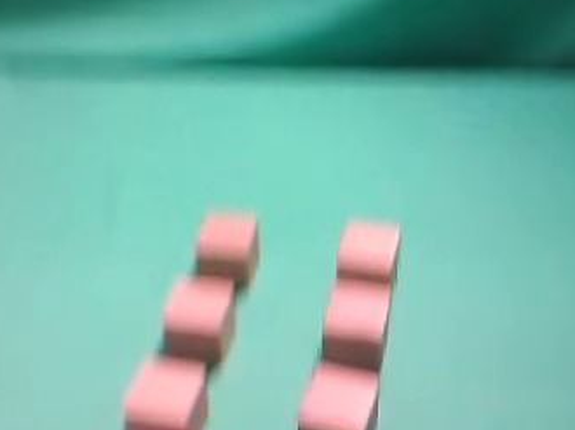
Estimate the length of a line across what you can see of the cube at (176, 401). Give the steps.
Physical size ≈ 3.5 cm
Opposite edges: (128, 392), (207, 408)
Apparent size = sqrt((207 - 128)^2 + (408 - 392)^2) = 81 px
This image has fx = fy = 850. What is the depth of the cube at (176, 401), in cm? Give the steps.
Depth = focal length * physical size / apparent size = 850 * 3.5 / 81 = 36.7 cm
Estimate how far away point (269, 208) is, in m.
0.52
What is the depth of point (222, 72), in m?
0.68
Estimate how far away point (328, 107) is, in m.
0.62
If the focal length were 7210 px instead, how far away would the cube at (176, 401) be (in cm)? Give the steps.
Depth = focal length * physical size / apparent size = 7210 * 3.5 / 81 = 311.5 cm
